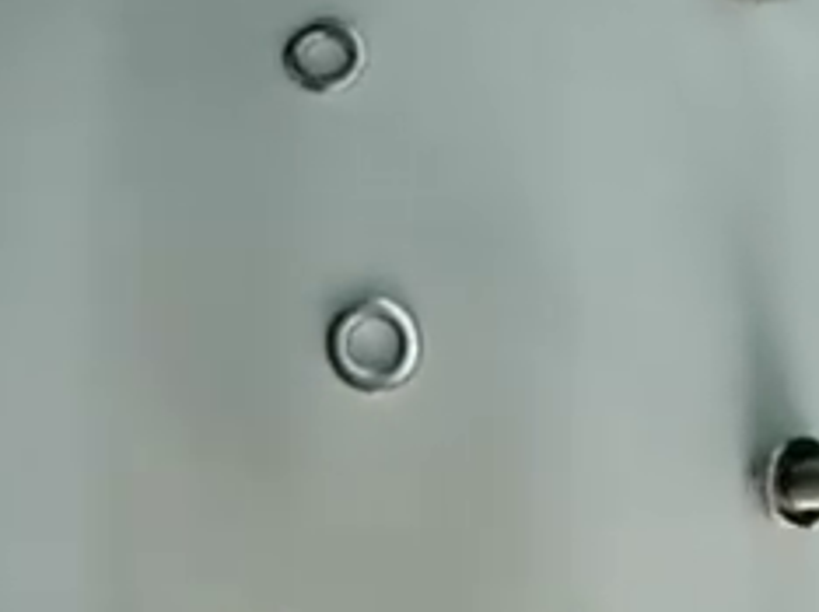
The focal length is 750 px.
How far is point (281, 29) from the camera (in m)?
0.169
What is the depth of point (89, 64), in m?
0.170
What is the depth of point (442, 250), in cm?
15.6
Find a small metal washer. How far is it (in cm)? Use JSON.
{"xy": [362, 365], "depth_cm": 15.1}
